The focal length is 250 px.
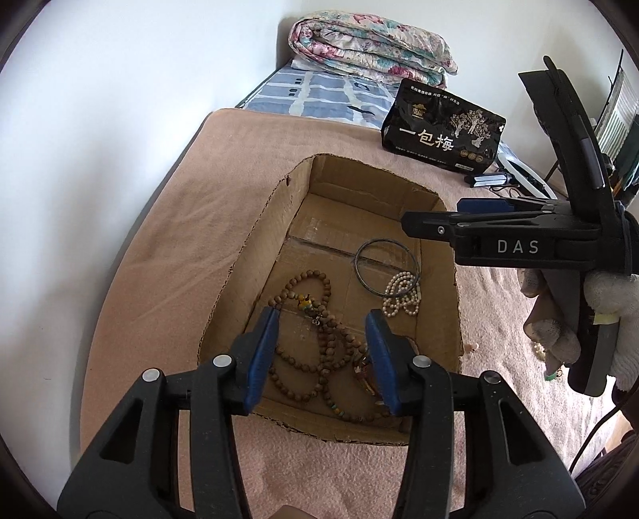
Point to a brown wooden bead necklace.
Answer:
(331, 351)

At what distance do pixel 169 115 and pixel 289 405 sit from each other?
40.1cm

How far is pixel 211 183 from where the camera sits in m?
0.306

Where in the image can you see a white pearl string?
(401, 293)

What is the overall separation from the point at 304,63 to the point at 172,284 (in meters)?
1.008

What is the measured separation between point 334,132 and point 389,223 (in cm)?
24.1

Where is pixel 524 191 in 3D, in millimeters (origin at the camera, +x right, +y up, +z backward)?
(527, 156, -462)

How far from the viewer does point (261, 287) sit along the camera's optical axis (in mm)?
220

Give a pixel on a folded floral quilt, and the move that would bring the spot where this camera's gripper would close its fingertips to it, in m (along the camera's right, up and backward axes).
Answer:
[371, 48], offset (0.210, 0.872, -0.610)

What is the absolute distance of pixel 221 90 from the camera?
42.7 cm

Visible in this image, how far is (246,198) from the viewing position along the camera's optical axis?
297mm

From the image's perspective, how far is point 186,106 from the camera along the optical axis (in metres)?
0.316

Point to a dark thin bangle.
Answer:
[385,265]

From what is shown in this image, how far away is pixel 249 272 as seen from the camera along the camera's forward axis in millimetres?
191

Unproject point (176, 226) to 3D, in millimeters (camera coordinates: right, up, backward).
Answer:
(-170, 30, -255)

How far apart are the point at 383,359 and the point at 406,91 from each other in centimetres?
42.1

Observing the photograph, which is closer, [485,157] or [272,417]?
[272,417]

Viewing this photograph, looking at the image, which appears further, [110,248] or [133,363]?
[110,248]

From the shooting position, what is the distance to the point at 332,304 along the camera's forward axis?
8.92 inches

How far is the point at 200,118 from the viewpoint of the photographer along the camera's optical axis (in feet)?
1.233

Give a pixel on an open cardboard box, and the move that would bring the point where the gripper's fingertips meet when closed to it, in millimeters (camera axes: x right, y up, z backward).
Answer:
(255,239), offset (-52, 45, -65)

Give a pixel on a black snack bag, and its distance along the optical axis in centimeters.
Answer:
(441, 129), 37.4 centimeters

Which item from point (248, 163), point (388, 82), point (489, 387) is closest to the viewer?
point (489, 387)
